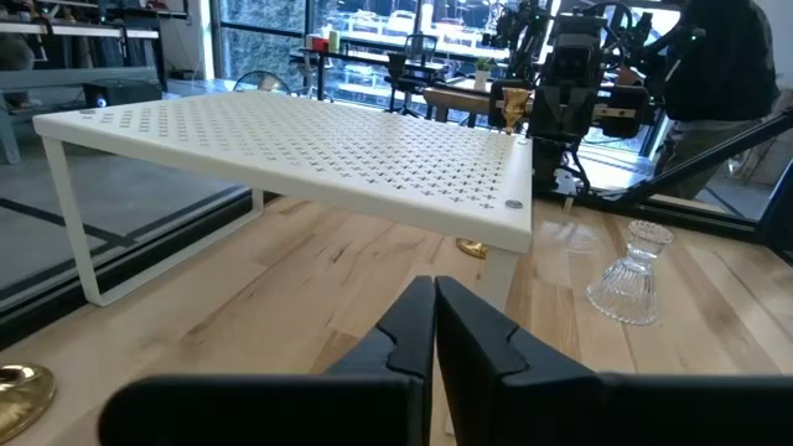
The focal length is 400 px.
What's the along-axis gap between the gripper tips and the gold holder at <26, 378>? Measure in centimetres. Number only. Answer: 10.6
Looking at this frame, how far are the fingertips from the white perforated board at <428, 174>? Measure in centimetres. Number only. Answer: 15.6
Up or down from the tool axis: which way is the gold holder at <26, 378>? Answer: down
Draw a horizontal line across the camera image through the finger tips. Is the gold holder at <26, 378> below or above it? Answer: below
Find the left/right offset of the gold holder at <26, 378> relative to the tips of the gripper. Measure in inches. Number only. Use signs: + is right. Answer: -9.7
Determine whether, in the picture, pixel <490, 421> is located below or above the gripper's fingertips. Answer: below
